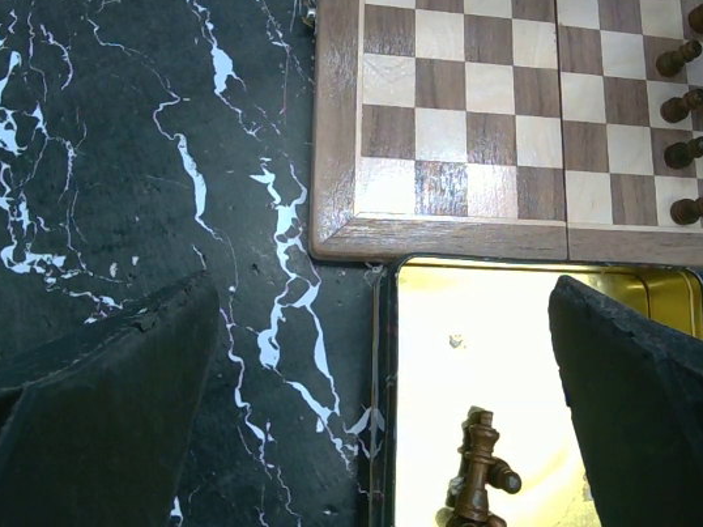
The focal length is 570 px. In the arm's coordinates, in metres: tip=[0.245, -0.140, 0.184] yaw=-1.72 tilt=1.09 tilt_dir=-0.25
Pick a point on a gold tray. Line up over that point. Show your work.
Gold tray: at (476, 357)
Spot straight below the gripper: (327, 311)
Offset right in the image ~ 0.084 m
Offset up in the image ~ -0.025 m
Image right, in the arm's axes = (cos(yaw), sin(yaw)) = (cos(-1.72), sin(-1.72)) = (-0.149, -0.989)
Image up, in the arm's axes = (-sin(yaw), cos(yaw)) = (0.989, -0.149)
Move = offset right * image right + offset up * image up = 0.084 * (-0.149, -0.989) + (-0.025) * (0.989, -0.149) = (-0.037, -0.079) m
Goal = tip + move = (0.245, -0.140) + (-0.037, -0.079) = (0.208, -0.219) m
Length of the move = sqrt((-0.037)**2 + (-0.079)**2) = 0.087 m
Lined up before the move (within 0.02 m)? 0.087 >= 0.02, so no
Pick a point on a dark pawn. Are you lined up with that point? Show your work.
Dark pawn: at (684, 105)
Spot straight below the gripper: (327, 311)
Offset right in the image ~ 0.203 m
Offset up in the image ~ 0.120 m
Image right, in the arm's axes = (cos(yaw), sin(yaw)) = (cos(-1.72), sin(-1.72)) = (-0.149, -0.989)
Image up, in the arm's axes = (-sin(yaw), cos(yaw)) = (0.989, -0.149)
Move = offset right * image right + offset up * image up = 0.203 * (-0.149, -0.989) + 0.120 * (0.989, -0.149) = (0.088, -0.219) m
Goal = tip + move = (0.245, -0.140) + (0.088, -0.219) = (0.333, -0.359) m
Length of the move = sqrt(0.088**2 + (-0.219)**2) = 0.236 m
Lined up (within 0.02 m)? 0.236 >= 0.02, so no
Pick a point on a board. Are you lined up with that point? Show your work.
Board: at (503, 4)
Spot straight below the gripper: (327, 311)
Offset right in the image ~ 0.099 m
Offset up in the image ~ 0.182 m
Image right, in the arm's axes = (cos(yaw), sin(yaw)) = (cos(-1.72), sin(-1.72)) = (-0.149, -0.989)
Image up, in the arm's axes = (-sin(yaw), cos(yaw)) = (0.989, -0.149)
Move = offset right * image right + offset up * image up = 0.099 * (-0.149, -0.989) + 0.182 * (0.989, -0.149) = (0.165, -0.125) m
Goal = tip + move = (0.245, -0.140) + (0.165, -0.125) = (0.410, -0.265) m
Length of the move = sqrt(0.165**2 + (-0.125)**2) = 0.207 m
Lined up (within 0.02 m)? 0.207 >= 0.02, so no
